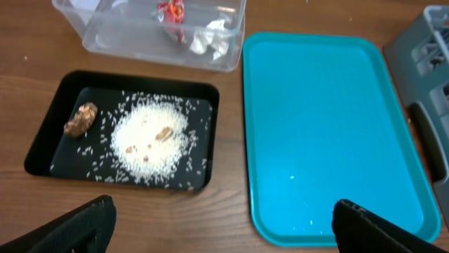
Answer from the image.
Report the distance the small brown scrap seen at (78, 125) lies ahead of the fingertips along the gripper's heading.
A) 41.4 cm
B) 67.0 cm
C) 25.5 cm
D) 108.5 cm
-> C)
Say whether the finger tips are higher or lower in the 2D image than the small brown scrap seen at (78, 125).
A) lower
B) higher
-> A)
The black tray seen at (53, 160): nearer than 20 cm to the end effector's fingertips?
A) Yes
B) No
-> B)
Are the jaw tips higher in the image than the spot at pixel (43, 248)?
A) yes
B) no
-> A)
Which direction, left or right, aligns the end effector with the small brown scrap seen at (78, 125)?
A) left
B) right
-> A)
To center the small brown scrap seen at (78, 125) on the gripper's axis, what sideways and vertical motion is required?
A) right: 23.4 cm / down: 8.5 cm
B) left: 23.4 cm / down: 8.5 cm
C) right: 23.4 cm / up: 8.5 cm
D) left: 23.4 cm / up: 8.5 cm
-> B)
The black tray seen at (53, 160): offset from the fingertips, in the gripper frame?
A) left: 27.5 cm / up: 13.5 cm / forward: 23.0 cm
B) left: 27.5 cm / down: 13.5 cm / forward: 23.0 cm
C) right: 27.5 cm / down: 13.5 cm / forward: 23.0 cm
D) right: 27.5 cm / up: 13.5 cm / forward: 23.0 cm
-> B)
